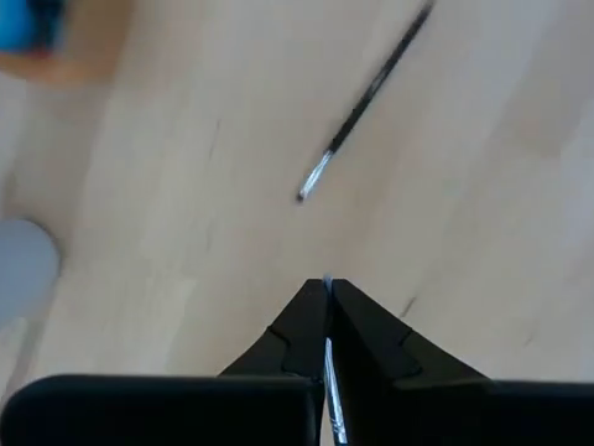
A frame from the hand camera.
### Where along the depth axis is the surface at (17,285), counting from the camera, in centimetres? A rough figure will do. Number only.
23

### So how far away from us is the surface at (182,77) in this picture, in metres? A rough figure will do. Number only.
0.25

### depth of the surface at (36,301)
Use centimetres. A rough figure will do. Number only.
29

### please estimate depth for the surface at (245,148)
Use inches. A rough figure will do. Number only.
10

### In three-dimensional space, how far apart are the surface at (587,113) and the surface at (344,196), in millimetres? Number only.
154

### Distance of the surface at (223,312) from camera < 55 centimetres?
yep

